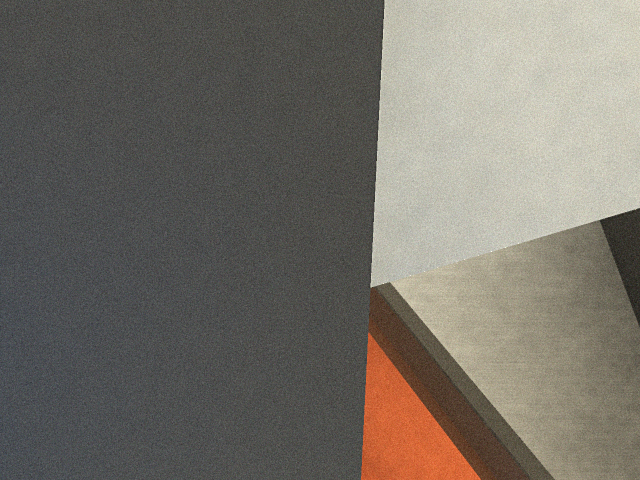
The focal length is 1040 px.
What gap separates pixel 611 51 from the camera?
1.187 feet

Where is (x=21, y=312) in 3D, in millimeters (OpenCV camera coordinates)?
(-81, 20, 283)

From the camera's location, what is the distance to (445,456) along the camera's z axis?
0.61m

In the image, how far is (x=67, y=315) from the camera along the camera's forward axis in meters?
0.29

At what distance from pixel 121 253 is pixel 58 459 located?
0.249 ft

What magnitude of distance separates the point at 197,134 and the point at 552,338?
63.8 cm

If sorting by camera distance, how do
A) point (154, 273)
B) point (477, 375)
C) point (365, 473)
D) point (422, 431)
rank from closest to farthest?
point (154, 273) → point (422, 431) → point (365, 473) → point (477, 375)

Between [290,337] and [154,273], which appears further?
[290,337]

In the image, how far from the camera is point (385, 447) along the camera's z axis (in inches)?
27.20

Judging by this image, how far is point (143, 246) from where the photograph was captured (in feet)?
0.95

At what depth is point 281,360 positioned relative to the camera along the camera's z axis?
33.8 cm

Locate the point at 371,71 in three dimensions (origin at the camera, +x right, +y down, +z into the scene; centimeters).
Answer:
(1.4, -4.7, 29.0)

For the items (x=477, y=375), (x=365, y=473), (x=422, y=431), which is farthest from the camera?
(x=477, y=375)

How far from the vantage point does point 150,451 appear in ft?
1.10

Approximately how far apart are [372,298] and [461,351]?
206mm

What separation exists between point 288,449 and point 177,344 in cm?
7.3

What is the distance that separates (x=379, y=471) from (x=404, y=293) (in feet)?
0.75

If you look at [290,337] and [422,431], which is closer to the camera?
[290,337]

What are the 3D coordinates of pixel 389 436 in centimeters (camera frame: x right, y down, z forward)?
(4.5, 12.8, 67.9)

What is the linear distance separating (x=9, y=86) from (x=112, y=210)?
4.6 centimetres

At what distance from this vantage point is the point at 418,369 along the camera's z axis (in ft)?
2.07

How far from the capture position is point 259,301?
0.32 meters

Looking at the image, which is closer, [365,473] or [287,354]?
[287,354]
